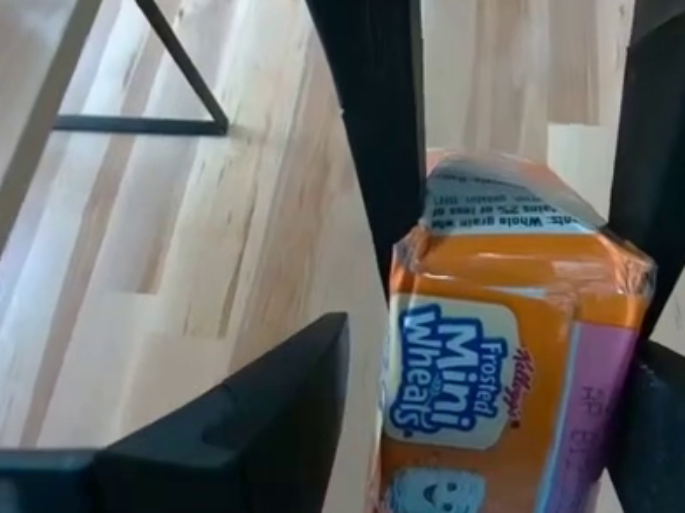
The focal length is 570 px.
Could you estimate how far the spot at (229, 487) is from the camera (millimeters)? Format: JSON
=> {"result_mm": 57}
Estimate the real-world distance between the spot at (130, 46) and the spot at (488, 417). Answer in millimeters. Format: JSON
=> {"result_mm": 420}
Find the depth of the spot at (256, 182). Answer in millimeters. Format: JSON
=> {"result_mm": 364}
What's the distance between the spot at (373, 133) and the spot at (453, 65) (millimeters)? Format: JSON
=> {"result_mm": 318}
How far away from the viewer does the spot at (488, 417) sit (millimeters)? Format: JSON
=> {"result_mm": 81}
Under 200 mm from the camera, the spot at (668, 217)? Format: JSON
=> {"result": true}
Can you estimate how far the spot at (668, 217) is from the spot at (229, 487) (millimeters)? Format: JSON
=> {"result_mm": 68}
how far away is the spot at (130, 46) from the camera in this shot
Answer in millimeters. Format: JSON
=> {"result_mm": 423}
